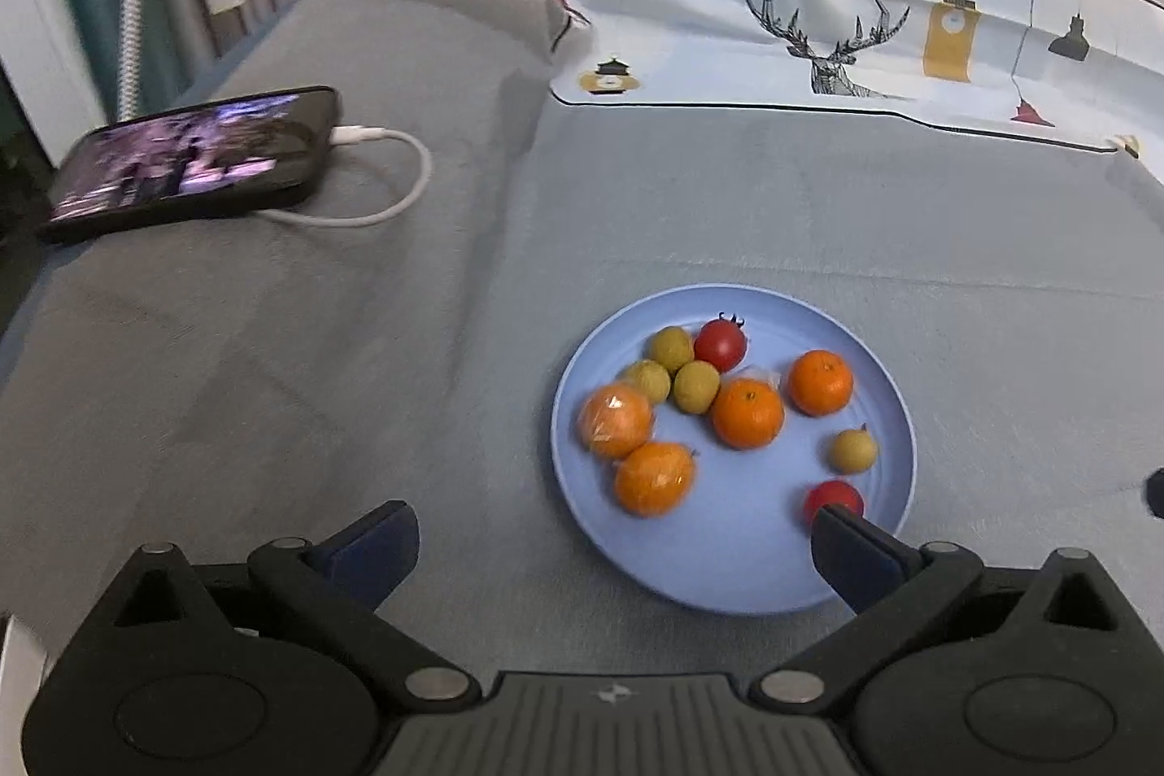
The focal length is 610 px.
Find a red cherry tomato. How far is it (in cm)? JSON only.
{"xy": [719, 344], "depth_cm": 34.3}
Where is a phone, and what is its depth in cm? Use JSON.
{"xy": [245, 154], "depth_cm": 21.6}
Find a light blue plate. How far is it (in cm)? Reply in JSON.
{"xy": [728, 550], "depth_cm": 29.4}
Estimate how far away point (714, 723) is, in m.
0.054
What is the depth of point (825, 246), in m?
0.433
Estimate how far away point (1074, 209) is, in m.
0.475
